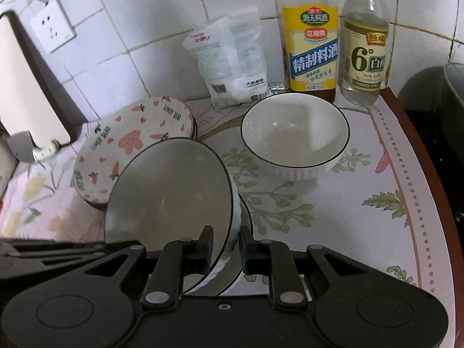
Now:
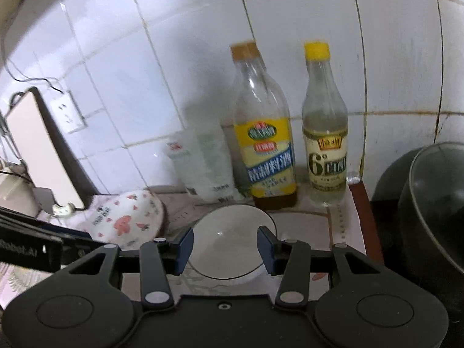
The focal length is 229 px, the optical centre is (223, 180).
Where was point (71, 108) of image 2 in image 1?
[58, 18]
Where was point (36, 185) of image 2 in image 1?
[11, 134]
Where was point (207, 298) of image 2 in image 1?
on the gripper
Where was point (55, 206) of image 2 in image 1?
[35, 150]
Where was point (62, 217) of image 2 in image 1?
[45, 160]
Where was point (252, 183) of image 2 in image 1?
[295, 75]
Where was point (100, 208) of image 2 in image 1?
[98, 128]
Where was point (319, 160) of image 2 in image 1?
[365, 55]
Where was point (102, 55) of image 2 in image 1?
out of view
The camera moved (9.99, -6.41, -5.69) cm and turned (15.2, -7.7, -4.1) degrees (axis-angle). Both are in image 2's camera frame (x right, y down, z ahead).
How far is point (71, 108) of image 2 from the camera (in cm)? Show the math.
Match in image 1: (58, 18)
Lens distortion: too large to triangulate
Depth ≈ 39.4 cm
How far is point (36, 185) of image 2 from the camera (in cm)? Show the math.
Match in image 1: (11, 134)
Lens distortion: too large to triangulate
Depth ≈ 56.9 cm
